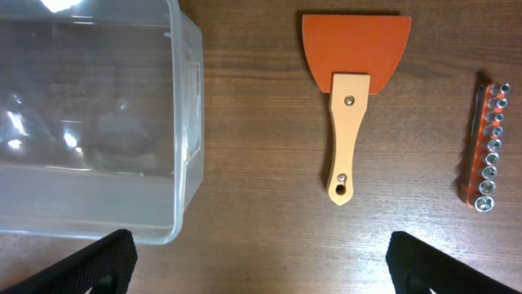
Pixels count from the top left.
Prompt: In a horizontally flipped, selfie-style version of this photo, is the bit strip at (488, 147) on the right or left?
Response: left

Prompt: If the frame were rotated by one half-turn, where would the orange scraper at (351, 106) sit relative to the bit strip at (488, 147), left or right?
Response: right

